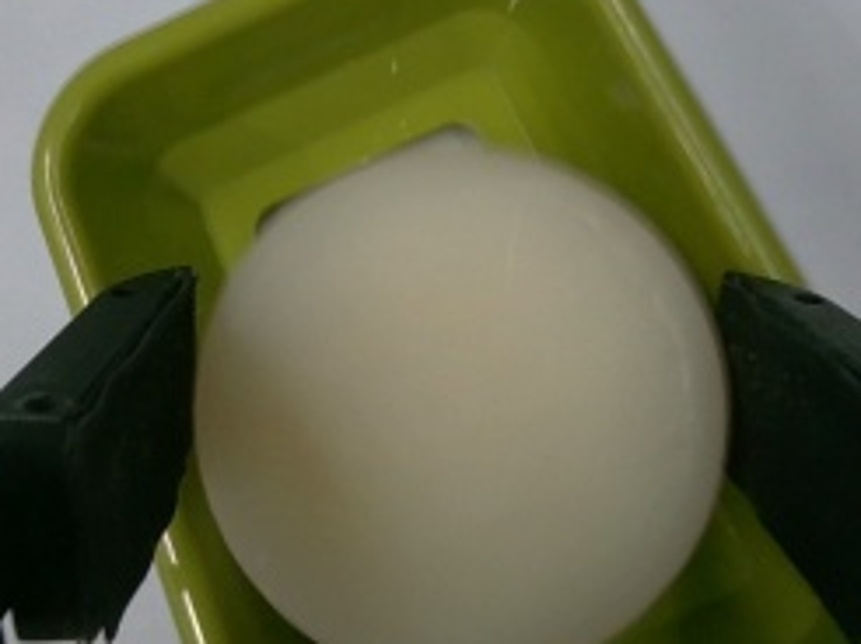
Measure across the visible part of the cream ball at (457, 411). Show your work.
Actual size: about 5.3 cm
Edge pixels: (197, 411), (726, 411)
Size in pixels = 726 - 197 = 529 px
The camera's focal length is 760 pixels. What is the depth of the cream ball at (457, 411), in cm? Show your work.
Depth = focal length * actual size / size in pixels = 760 * 5.3 / 529 = 7.6 cm
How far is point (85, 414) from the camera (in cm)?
6.6
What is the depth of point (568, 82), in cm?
12.2
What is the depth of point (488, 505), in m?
0.07
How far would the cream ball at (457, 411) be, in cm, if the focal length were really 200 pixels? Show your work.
Depth = focal length * actual size / size in pixels = 200 * 5.3 / 529 = 2.0 cm
